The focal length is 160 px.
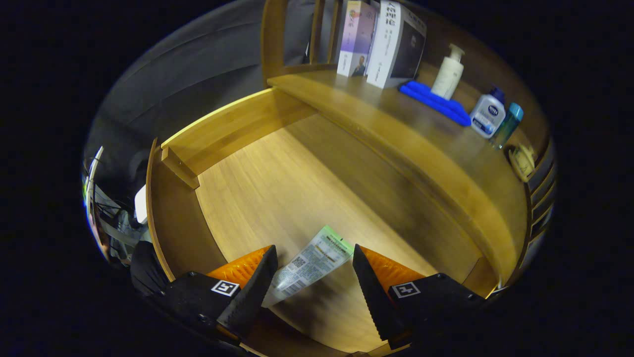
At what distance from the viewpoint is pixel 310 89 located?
0.608 ft

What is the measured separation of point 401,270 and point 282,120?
0.310 m

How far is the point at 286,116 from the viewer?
0.277m

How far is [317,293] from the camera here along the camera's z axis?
15.3 cm

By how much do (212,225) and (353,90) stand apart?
296mm

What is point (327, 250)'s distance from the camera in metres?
0.177

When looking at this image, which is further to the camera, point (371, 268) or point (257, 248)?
point (257, 248)

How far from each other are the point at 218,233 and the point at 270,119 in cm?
22.9

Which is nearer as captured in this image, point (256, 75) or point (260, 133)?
point (260, 133)

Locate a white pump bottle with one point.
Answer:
[448,72]

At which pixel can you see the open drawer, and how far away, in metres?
(277, 183), 0.230 metres

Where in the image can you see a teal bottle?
[507, 125]

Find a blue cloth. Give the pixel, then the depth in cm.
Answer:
(436, 101), 18.1 cm

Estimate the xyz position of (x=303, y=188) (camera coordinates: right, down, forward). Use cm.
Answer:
(-2.5, 0.5, 22.8)

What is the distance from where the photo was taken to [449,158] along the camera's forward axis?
12.6 cm

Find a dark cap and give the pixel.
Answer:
(497, 94)

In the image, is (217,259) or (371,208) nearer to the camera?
(217,259)

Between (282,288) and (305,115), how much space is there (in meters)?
0.342

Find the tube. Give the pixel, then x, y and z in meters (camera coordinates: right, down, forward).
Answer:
[309, 263], at (-0.014, 0.105, 0.169)

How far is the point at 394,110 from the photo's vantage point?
0.546ft

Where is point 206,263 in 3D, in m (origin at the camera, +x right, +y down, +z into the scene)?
(-0.126, 0.099, 0.123)

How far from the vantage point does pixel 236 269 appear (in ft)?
0.292

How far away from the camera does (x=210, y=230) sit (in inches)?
7.21
